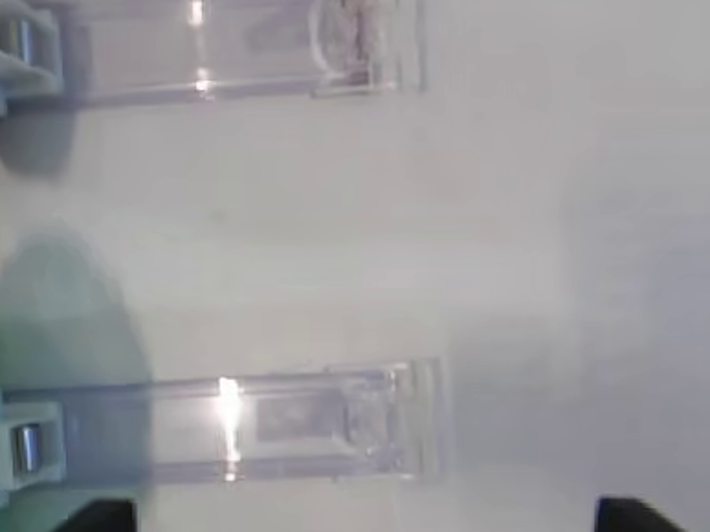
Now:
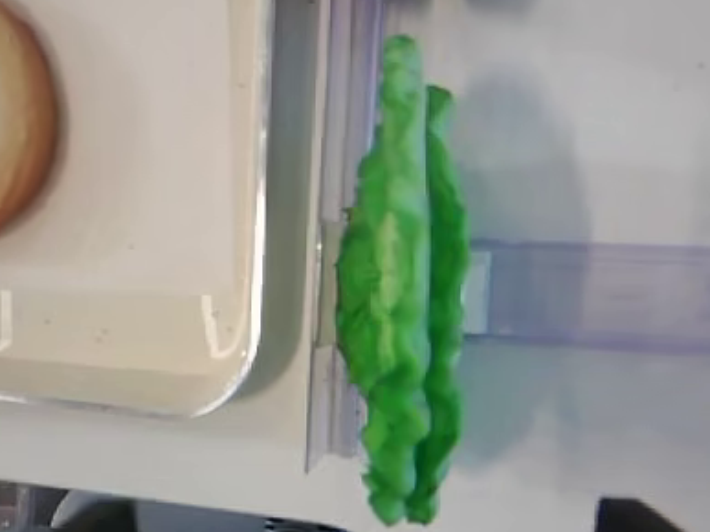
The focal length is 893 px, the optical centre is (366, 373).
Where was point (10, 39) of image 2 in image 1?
out of view
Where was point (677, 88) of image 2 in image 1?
[205, 235]
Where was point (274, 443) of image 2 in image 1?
out of view
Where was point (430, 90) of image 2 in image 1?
out of view
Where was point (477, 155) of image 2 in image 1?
[36, 309]
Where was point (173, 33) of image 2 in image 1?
out of view
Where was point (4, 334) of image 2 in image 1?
out of view
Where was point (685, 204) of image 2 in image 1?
[228, 339]
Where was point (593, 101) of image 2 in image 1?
[133, 252]
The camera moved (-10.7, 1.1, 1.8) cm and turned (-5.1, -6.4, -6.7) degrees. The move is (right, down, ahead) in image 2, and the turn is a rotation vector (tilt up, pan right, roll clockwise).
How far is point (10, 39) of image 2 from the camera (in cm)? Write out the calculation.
Match in image 1: out of view, so can't triangulate
Depth ≈ 30.3 cm
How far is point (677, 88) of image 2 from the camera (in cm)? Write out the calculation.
Match in image 1: (205, 235)
Lens distortion: small
Corrected for the turn = (205, 235) rotated by (5.1, 6.4, 6.7) degrees = (326, 142)
Shift in x = 326 − 677 = -351 px
Pixels from centre = 326 − 366 = -40 px
Depth = (focal length × move right − pixels from centre × move ahead) ÷ shift = (893 × (-10.7) − (-40) × 1.8) ÷ (-351) = (-9555.1 − (-72)) ÷ (-351) = -9483.1 ÷ (-351) = 27.0 cm
